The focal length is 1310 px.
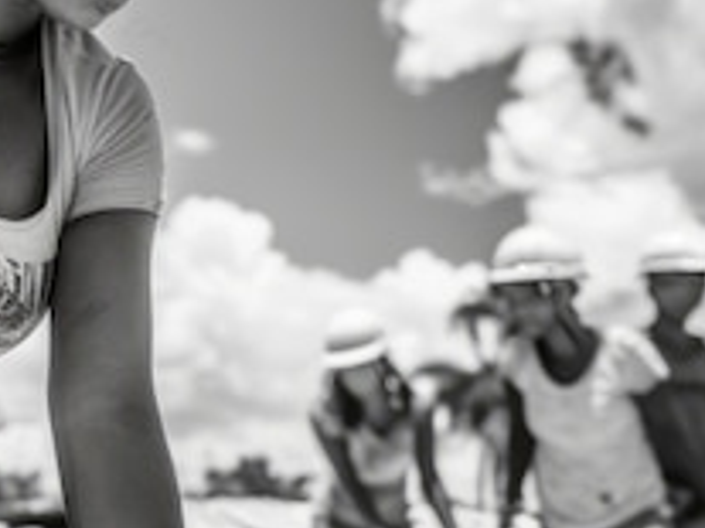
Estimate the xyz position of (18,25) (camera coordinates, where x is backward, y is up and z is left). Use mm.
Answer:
(-1870, 351, 485)

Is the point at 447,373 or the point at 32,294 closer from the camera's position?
the point at 32,294

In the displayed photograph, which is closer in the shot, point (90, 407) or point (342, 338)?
point (90, 407)

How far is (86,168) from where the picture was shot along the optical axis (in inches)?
75.0

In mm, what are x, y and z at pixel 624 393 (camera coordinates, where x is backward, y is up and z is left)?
(-5760, -534, -1092)

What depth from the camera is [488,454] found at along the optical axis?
12.1 m

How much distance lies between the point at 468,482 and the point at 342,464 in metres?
12.5

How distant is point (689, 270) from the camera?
20.7 feet

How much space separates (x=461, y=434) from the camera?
16.1 m

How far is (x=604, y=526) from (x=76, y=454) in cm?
406

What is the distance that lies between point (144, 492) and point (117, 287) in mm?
299

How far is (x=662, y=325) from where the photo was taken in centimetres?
633

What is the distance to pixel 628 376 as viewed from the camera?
578cm

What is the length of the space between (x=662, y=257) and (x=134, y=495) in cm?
492

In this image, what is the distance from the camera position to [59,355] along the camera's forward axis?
1911mm

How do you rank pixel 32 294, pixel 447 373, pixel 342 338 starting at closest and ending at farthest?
pixel 32 294, pixel 342 338, pixel 447 373

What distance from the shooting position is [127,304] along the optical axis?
6.26ft

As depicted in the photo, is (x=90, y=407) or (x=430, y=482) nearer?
(x=90, y=407)

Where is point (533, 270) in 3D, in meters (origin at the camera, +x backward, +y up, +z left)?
(-5.89, -0.03, -0.75)

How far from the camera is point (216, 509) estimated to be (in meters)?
14.6

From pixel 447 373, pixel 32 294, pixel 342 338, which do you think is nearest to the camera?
pixel 32 294

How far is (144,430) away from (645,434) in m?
4.14

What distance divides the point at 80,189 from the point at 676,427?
14.4ft
